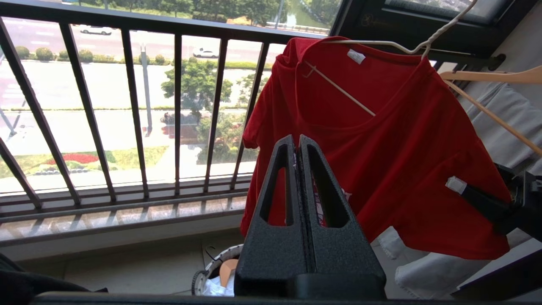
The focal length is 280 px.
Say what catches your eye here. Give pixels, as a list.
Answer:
- garment [381,148]
- laundry basket [211,271]

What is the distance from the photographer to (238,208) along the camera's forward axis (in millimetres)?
1357

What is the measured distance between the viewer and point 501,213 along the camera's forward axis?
1.231 feet

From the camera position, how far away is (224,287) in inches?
38.21

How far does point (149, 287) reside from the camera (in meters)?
1.192

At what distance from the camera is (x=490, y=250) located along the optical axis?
0.411 m
